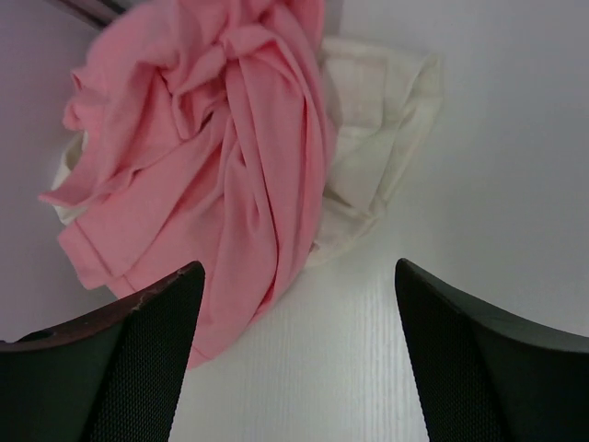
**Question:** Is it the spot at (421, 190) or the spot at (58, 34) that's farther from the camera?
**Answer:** the spot at (58, 34)

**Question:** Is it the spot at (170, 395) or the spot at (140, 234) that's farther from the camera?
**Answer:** the spot at (140, 234)

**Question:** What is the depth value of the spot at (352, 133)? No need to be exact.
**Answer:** 10 in

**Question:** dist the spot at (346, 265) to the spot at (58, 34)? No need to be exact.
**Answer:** 13 in

